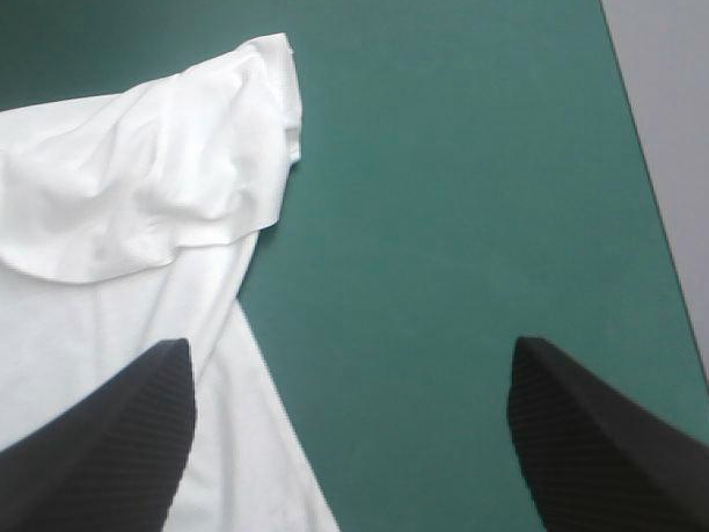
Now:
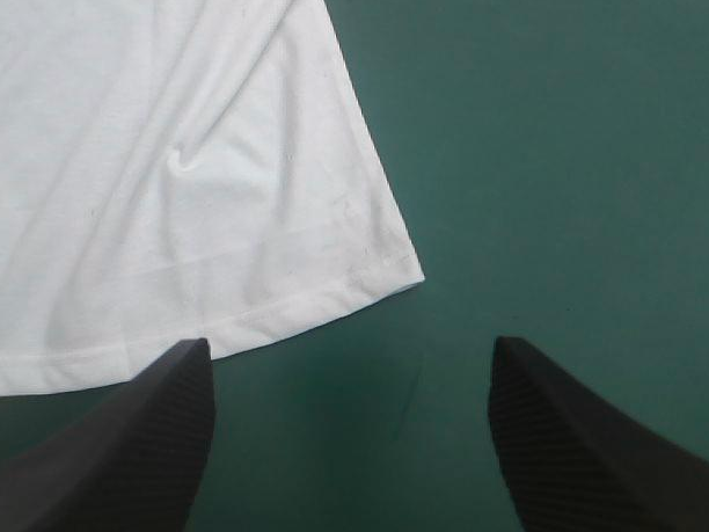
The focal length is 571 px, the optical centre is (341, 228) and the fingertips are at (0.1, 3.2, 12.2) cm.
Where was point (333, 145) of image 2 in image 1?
[267, 456]
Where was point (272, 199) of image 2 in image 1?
[217, 515]
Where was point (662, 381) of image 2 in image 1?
out of view
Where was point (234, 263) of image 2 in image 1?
out of view
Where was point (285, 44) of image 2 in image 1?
[218, 368]
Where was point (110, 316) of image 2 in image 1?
out of view
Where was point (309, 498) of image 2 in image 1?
out of view
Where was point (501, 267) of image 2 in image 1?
out of view
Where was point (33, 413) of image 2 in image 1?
out of view
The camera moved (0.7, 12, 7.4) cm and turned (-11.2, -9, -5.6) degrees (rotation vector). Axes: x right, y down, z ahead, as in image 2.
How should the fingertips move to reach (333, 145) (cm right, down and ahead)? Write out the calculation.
In image 1: (267, 456)
Lens distortion: small
Without the rotation = (267, 456) rotated by (11.2, 9, 5.6) degrees = (344, 330)
Shift in y = 330 - 145 = 185 px
Pixels from centre = 330 - 228 = 102 px
Depth = (focal length * move down - pixels from centre * move ahead) / shift = (571 * 12 - 102 * 7.4) / 185 = (6852 - 754.8) / 185 = 6097.2 / 185 = 33.0 cm
Right of the camera = (x - centre x) * depth / focal length = (333 - 341) * 33.0 / 571 = -0.5 cm
Down from the camera = (y - centre y) * depth / focal length = (145 - 228) * 33.0 / 571 = -4.8 cm
From the fingertips = (right, down, depth) - fingertips = (-0.5, -4.8, 33.0) - (0.1, 3.2, 12.2) = (-0.6, -8.0, 20.8) cm
Between the fingers? no
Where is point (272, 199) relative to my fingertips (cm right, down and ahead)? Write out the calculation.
In image 1: (217, 515)
Lens distortion: small
Without the rotation = (217, 515) rotated by (11.2, 9, 5.6) degrees = (295, 374)
Shift in y = 374 - 199 = 175 px
Pixels from centre = 374 - 228 = 146 px
Depth = (focal length * move down - pixels from centre * move ahead) / shift = (571 * 12 - 146 * 7.4) / 175 = (6852 - 1080.4) / 175 = 5771.6 / 175 = 33.0 cm
Right of the camera = (x - centre x) * depth / focal length = (272 - 341) * 33.0 / 571 = -4.0 cm
Down from the camera = (y - centre y) * depth / focal length = (199 - 228) * 33.0 / 571 = -1.7 cm
From the fingertips = (right, down, depth) - fingertips = (-4.0, -1.7, 33.0) - (0.1, 3.2, 12.2) = (-4.1, -4.9, 20.8) cm
Between the fingers? no
